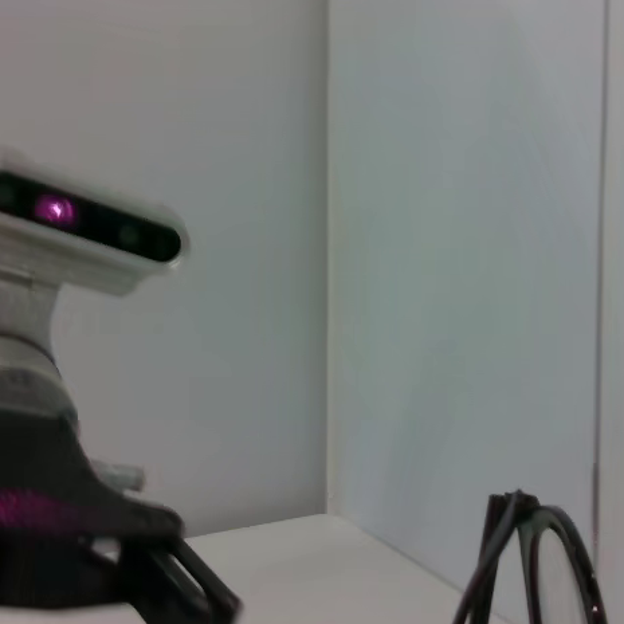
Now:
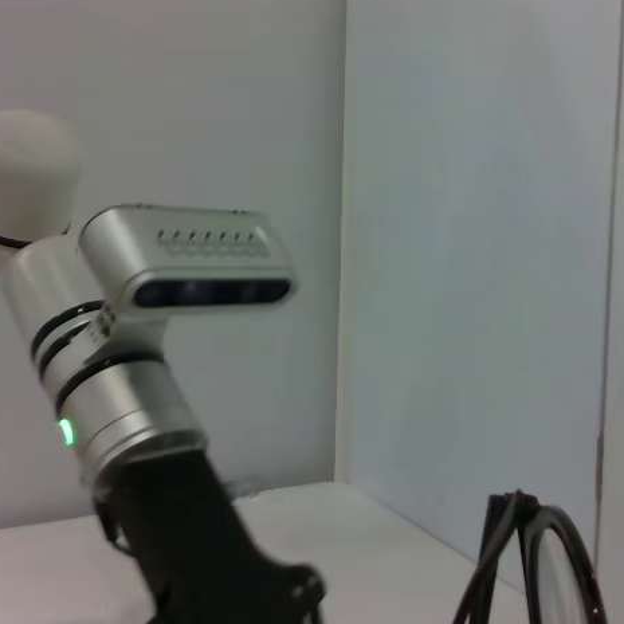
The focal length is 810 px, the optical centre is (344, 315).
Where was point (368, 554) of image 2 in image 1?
[360, 591]
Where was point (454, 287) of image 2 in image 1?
[438, 311]
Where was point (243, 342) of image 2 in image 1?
[226, 374]
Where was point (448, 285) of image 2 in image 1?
[433, 309]
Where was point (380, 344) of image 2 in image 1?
[366, 370]
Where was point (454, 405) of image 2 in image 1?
[443, 433]
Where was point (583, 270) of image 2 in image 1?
[569, 291]
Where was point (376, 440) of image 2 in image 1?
[365, 470]
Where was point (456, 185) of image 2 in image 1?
[437, 207]
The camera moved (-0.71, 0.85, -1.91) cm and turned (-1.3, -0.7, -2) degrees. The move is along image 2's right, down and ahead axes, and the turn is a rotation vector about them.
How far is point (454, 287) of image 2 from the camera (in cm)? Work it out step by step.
Same point in image 1: (438, 311)
Lens distortion: small
With the camera's turn undone = (438, 311) rotated by (1.3, 0.7, 2) degrees = (448, 296)
Disparity in y = 296 - 287 = 9 px, too small to triangulate
Depth by eye ≈ 70.8 cm
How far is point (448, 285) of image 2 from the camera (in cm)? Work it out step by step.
Same point in image 1: (433, 309)
Lens distortion: small
With the camera's turn undone = (433, 309) rotated by (1.3, 0.7, 2) degrees = (444, 294)
Disparity in y = 294 - 285 = 9 px, too small to triangulate
Depth by eye ≈ 71.4 cm
